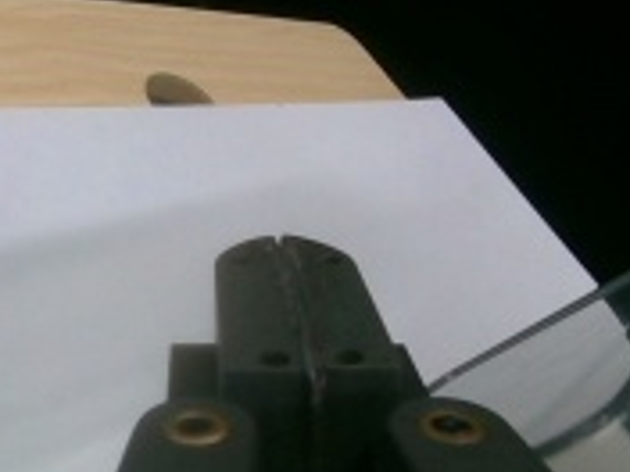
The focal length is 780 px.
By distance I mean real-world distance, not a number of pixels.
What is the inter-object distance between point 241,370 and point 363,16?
120.5 cm

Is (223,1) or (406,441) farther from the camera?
(223,1)

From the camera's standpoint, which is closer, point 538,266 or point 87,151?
point 87,151

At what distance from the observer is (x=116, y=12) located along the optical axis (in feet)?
1.453

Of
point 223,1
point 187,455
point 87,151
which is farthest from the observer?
point 223,1

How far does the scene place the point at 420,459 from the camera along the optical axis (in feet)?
0.223

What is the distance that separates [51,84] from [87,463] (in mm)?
209

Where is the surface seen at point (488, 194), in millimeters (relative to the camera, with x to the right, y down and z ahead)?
(114, -27, 543)

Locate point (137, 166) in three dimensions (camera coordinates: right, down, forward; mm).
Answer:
(-77, -30, 329)

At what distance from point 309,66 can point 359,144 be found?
0.110 metres

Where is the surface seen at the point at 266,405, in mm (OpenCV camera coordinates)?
(-5, 18, 80)

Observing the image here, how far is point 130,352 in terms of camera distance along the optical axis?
0.263m

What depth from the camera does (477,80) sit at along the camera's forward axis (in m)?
1.104

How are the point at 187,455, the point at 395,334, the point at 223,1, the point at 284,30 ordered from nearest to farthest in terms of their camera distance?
the point at 187,455
the point at 395,334
the point at 284,30
the point at 223,1

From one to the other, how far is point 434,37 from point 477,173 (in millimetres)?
637

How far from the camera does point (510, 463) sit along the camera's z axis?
0.224ft

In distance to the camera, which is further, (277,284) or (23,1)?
(23,1)

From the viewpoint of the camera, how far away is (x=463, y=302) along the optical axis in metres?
0.433

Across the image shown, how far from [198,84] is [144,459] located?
1.325ft

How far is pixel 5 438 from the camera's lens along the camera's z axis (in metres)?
0.214

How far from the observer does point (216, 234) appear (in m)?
0.335

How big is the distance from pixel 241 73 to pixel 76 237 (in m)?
0.236

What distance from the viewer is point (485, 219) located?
1.693ft
